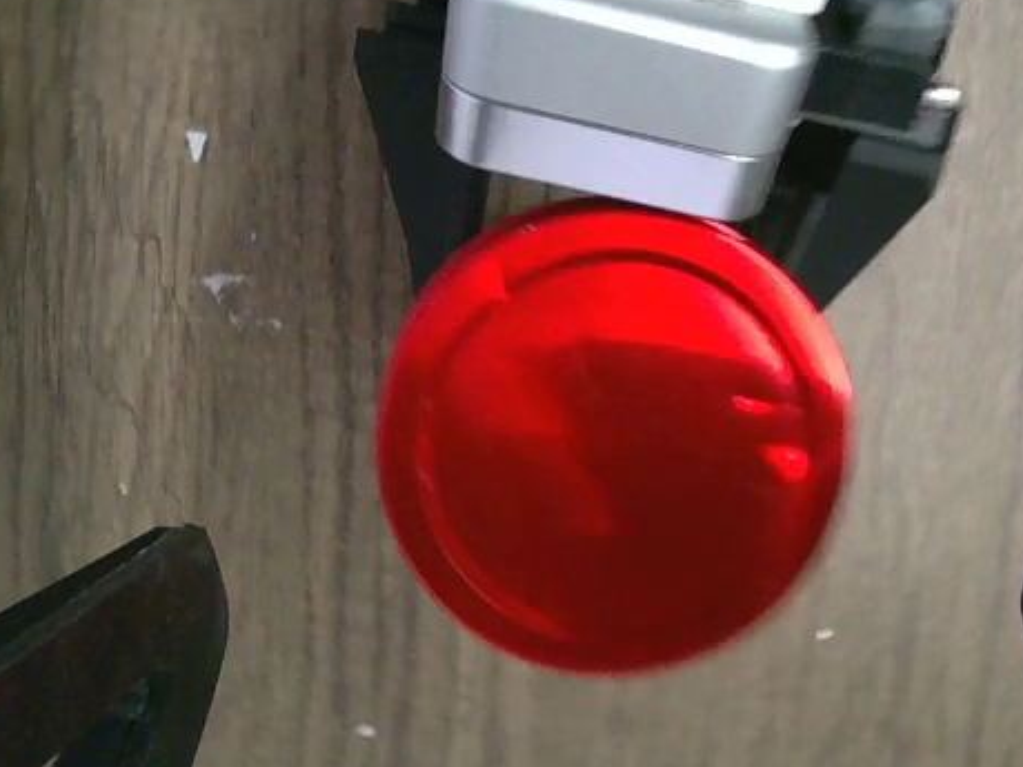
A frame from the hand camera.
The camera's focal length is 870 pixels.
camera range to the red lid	0.114 meters
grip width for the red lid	0.061 meters
